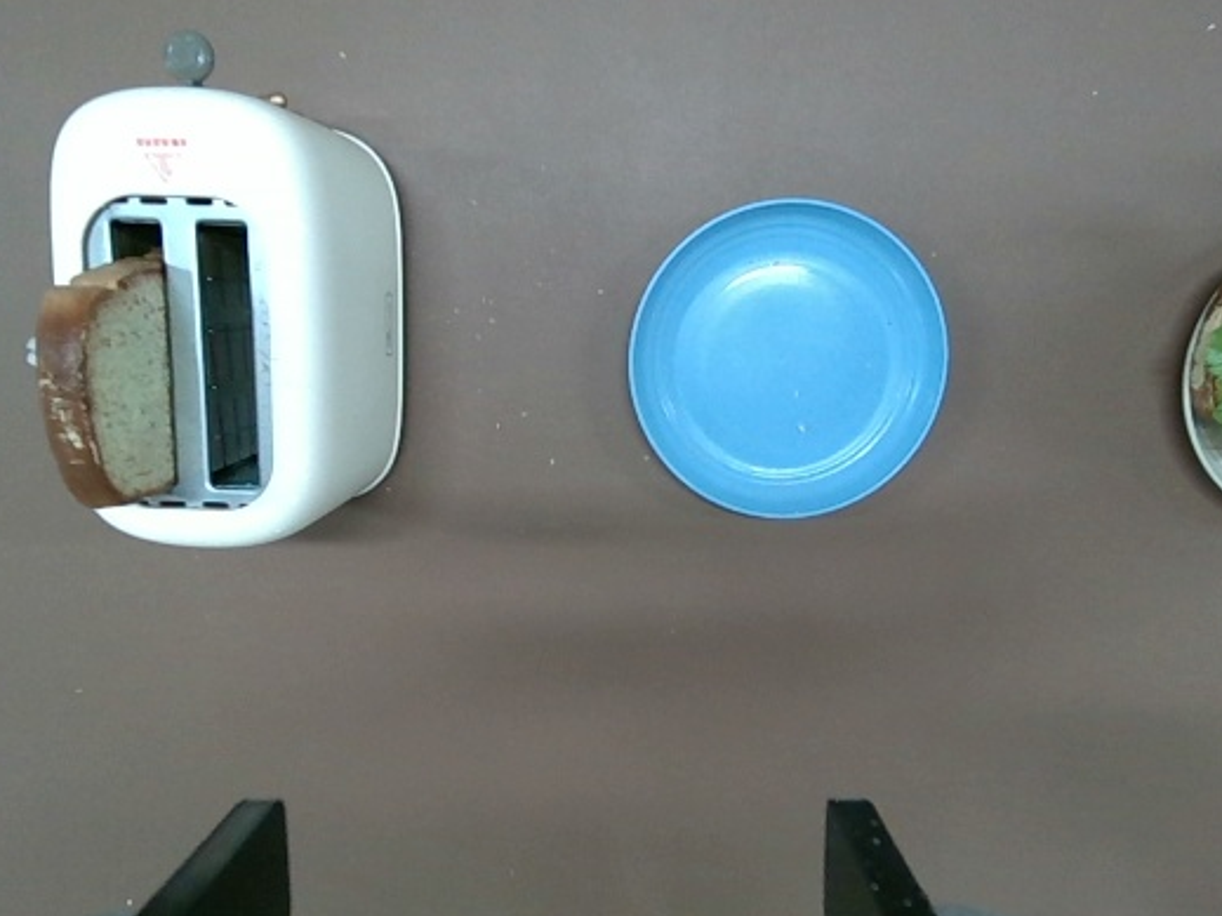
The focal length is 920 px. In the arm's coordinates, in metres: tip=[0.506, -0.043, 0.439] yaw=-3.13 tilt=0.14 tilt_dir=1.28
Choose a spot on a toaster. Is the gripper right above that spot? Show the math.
Toaster: at (316, 321)
Spot straight below the gripper: (630, 415)
Offset right in the image: about -0.147 m
Offset up in the image: about 0.073 m
Image right, in the arm's axes = (cos(yaw), sin(yaw)) = (cos(-3.13), sin(-3.13)) = (-1.000, -0.012)
Image up, in the arm's axes = (-sin(yaw), cos(yaw)) = (0.012, -1.000)
Move = offset right * image right + offset up * image up = -0.147 * (-1.000, -0.012) + 0.073 * (0.012, -1.000) = (0.148, -0.071) m
Goal = tip + move = (0.506, -0.043) + (0.148, -0.071) = (0.654, -0.114) m
Distance to move = sqrt(0.148^2 + (-0.071)^2) = 0.164 m
Lined up (within 0.02 m)? 0.164 >= 0.02, so no
